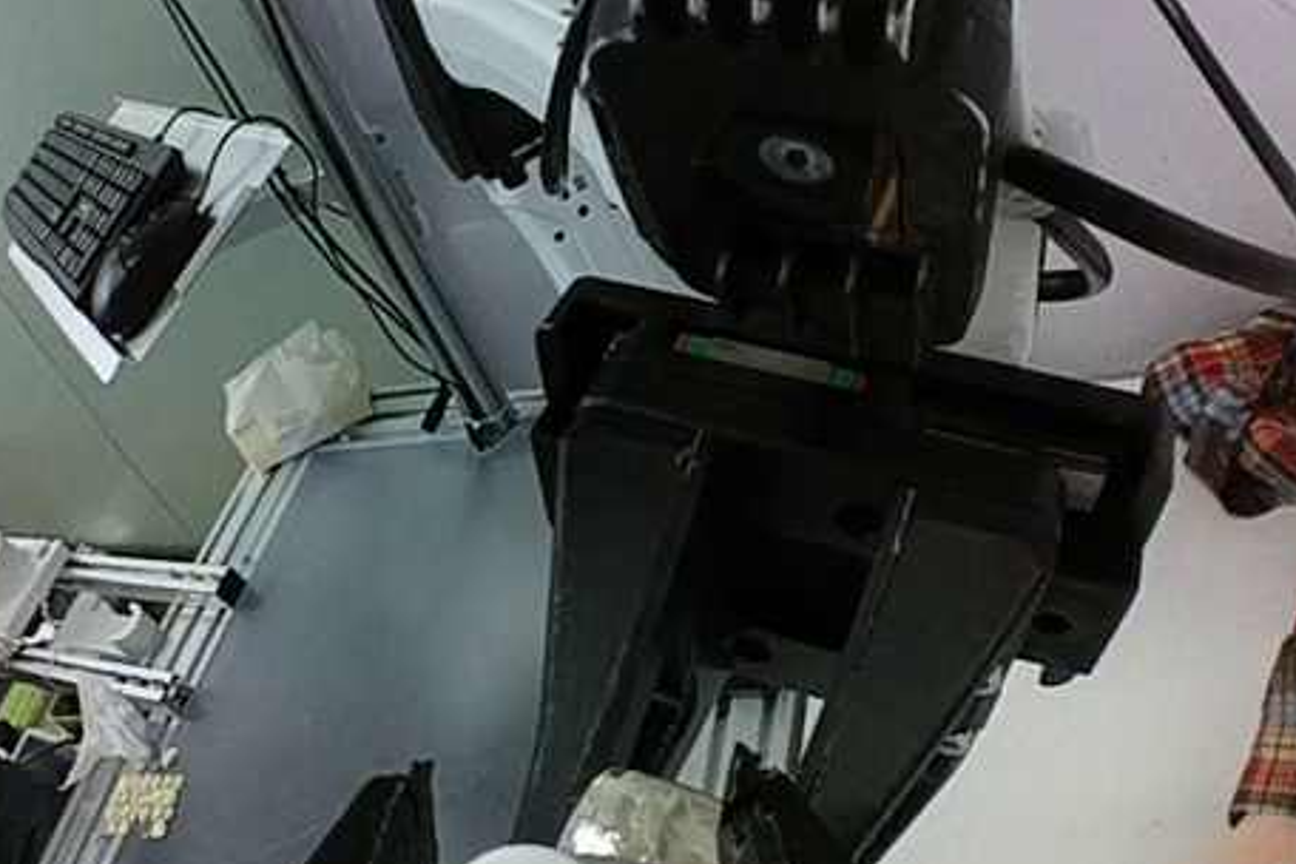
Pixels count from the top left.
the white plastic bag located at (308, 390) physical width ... 11 cm.
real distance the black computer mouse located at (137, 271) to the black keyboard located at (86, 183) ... 23 cm.
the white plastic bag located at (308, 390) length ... 16 cm.
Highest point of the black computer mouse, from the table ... 36 cm.
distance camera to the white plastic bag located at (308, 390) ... 95 cm.
